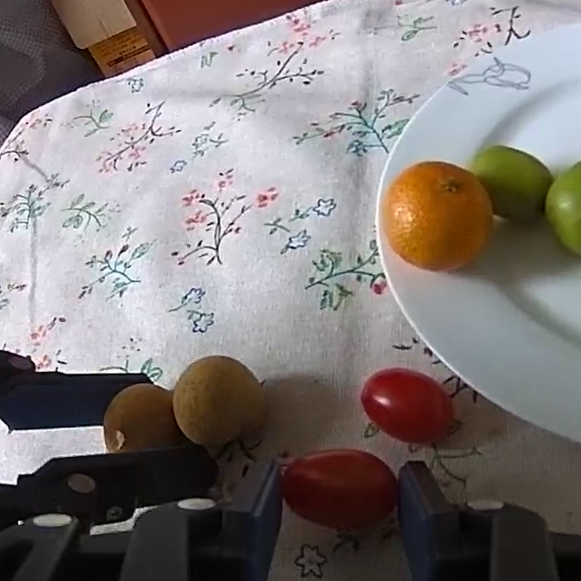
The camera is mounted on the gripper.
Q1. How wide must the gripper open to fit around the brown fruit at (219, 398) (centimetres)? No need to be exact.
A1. Just about 3 centimetres.

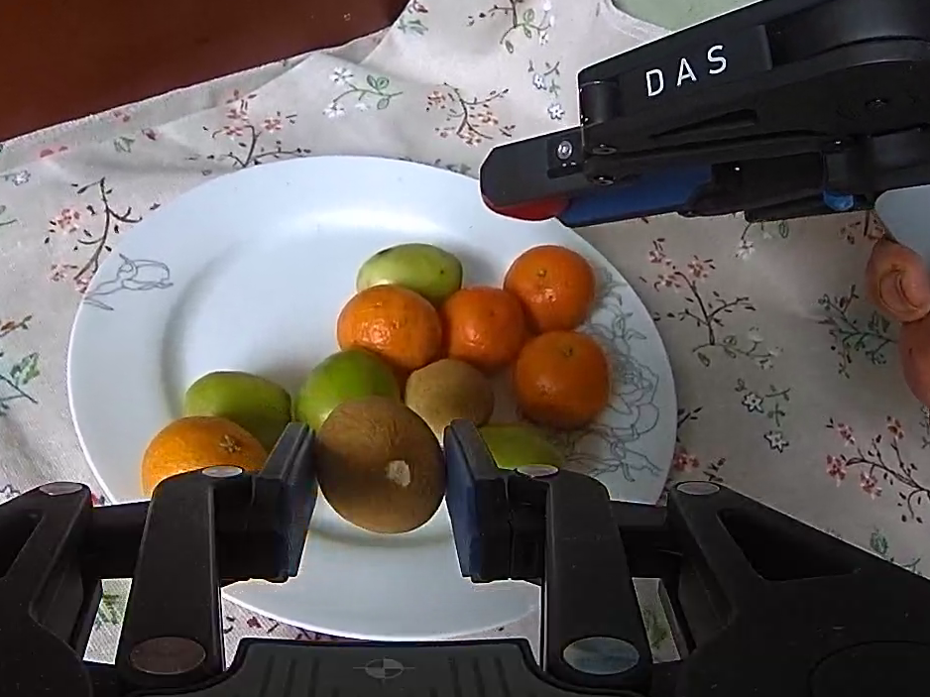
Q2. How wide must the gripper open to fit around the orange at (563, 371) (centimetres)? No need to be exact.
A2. Just about 3 centimetres.

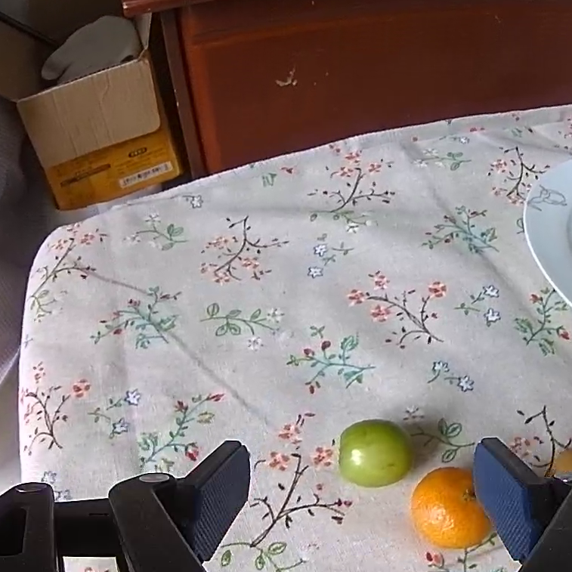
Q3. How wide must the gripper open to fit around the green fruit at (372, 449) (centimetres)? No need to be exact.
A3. Just about 3 centimetres.

